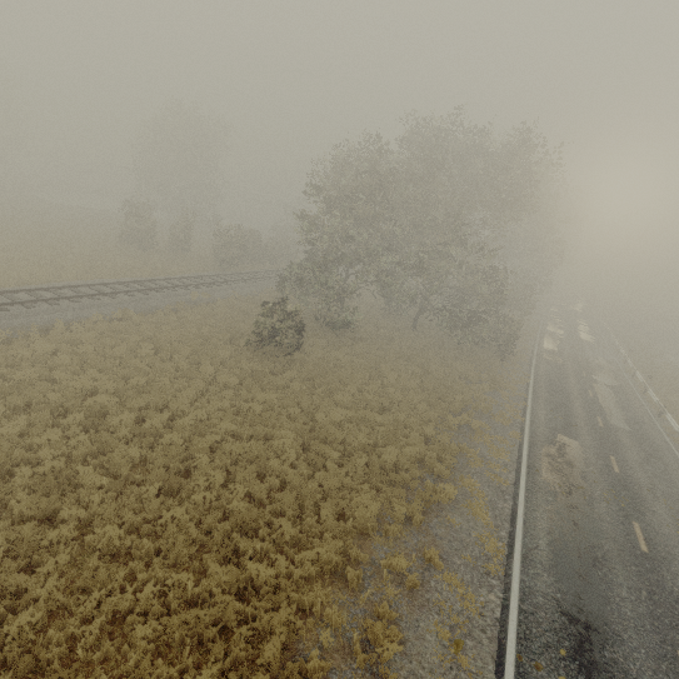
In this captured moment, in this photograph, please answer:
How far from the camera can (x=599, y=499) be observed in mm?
14690

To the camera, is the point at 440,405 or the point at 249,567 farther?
the point at 440,405

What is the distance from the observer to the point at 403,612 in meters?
9.01

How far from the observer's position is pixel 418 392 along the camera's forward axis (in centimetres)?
2039

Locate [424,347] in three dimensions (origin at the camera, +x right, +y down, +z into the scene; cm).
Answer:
(590, 49, 2775)

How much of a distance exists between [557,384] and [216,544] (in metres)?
24.6

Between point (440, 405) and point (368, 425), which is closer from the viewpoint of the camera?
point (368, 425)

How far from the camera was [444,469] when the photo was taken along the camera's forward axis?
14.1 metres

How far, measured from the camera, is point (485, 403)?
2146 centimetres

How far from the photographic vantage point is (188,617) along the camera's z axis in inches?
294

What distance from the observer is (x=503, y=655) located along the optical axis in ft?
27.8

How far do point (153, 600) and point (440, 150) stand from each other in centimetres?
2496

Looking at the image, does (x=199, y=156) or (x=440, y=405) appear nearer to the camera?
(x=440, y=405)

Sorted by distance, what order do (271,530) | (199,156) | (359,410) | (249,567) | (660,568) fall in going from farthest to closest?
(199,156), (359,410), (660,568), (271,530), (249,567)

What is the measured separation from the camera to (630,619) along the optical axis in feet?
32.7

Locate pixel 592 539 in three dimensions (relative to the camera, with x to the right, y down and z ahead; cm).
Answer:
(778, 614, 1249)

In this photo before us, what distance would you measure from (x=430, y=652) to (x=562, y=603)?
13.0 ft

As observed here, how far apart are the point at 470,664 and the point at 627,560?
22.4 ft

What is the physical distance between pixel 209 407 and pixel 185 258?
2473 centimetres

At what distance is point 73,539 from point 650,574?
15190 mm

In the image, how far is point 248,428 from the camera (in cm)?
1390

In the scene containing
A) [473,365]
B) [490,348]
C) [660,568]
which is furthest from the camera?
[490,348]
